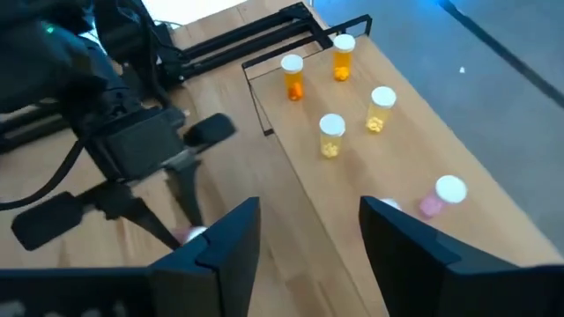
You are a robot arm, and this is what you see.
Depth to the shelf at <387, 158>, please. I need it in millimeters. 343 mm, roughly.
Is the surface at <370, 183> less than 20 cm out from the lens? nope
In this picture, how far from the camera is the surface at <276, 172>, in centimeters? About 51.1 cm from the camera.
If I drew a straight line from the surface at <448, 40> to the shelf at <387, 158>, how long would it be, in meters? That's roughly 1.786 m.
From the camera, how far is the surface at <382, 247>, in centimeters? It's about 8.5 cm away.
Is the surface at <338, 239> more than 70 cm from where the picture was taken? nope
